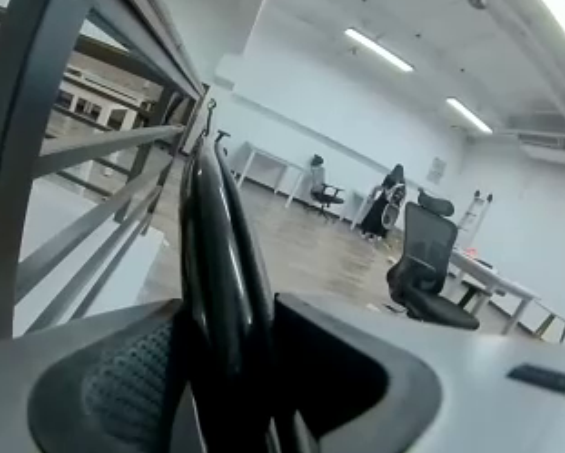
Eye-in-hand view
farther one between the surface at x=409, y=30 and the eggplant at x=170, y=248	Not in view.
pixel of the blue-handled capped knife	Not in the image.
